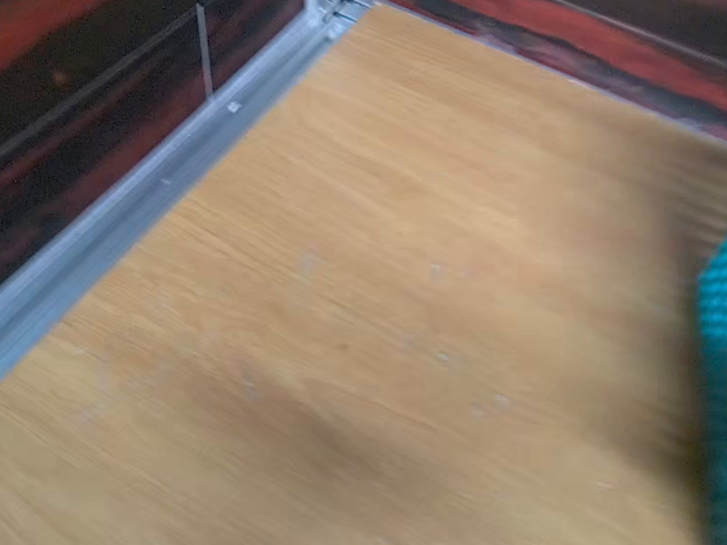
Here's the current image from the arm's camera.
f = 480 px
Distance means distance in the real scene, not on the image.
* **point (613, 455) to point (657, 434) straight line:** 3 cm
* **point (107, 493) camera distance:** 22 cm
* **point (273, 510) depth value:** 22 cm
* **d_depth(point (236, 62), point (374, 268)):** 12 cm
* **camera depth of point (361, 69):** 44 cm
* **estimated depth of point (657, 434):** 28 cm
